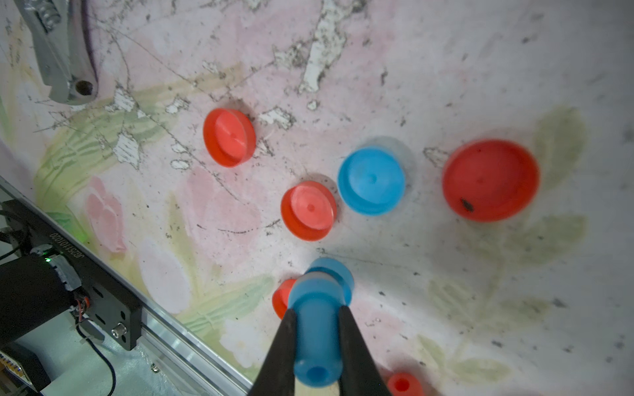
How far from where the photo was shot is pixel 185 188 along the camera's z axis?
14.0 centimetres

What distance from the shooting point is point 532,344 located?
0.090 meters

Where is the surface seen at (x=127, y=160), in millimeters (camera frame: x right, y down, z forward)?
(-129, -21, 153)

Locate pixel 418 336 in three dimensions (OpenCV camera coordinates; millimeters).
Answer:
(51, 66, 109)

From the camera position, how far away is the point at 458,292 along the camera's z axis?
9.5cm

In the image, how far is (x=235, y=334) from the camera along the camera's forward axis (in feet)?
0.548

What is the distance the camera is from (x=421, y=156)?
85 mm

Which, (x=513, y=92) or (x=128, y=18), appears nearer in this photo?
(x=513, y=92)

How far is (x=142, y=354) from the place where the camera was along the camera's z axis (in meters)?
0.229

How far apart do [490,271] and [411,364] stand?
2.52 inches

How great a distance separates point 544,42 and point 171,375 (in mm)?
335

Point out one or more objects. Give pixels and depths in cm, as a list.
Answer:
- larger red cap (490, 180): 7.7 cm
- round blue plastic cap (372, 180): 9.3 cm
- black bracket (103, 301): 21.5 cm
- pink flower-printed table (514, 325): 9.1 cm
- blue plastic stamp (321, 291): 9.2 cm

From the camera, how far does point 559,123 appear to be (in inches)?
2.69

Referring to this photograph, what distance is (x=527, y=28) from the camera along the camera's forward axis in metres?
0.065

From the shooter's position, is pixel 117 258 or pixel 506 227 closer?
pixel 506 227

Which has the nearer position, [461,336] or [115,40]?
[461,336]

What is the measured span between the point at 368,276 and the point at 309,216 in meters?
0.040

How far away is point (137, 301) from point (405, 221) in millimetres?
247
